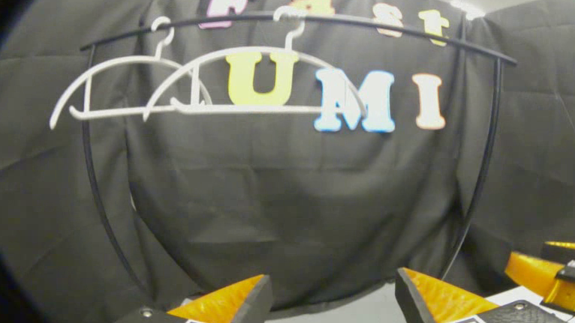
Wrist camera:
What's farther from the viewpoint: point column 447, row 234 or point column 278, row 34? -> I'd go with point column 447, row 234.
What's the range from the camera to point column 409, row 144? Roughly is fine. -> 101 cm, roughly.
Let me know the depth of point column 131, row 193. Roughly is fine. -> 99 cm.
What depth would a depth sensor at the camera report for point column 443, row 100? Roughly is fine. -> It's 99 cm away.
I want to know how far point column 170, row 164 is from the camera. Roughly is fine. -> 98 cm from the camera.
Guess how far point column 361, row 237 is from the lens. Roughly is fine. -> 107 cm.
